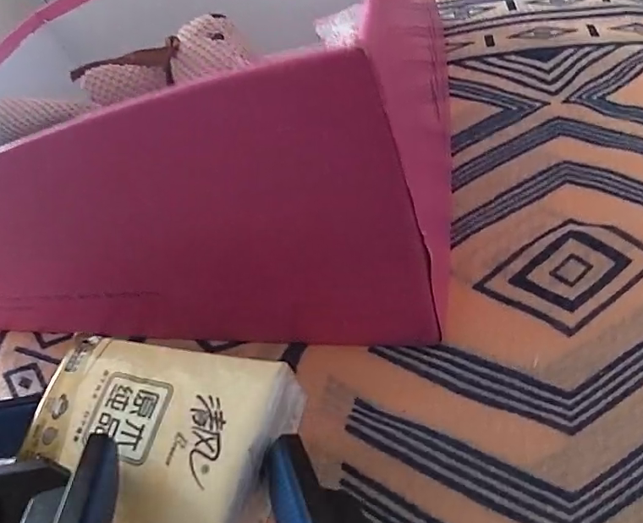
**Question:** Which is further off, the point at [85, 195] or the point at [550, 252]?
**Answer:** the point at [550, 252]

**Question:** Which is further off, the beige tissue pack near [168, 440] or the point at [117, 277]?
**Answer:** the point at [117, 277]

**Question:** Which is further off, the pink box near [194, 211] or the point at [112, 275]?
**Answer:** the point at [112, 275]

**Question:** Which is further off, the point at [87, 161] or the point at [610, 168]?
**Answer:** the point at [610, 168]

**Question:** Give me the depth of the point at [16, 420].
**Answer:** around 13.3 cm

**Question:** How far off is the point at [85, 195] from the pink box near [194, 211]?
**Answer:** around 3.4 cm

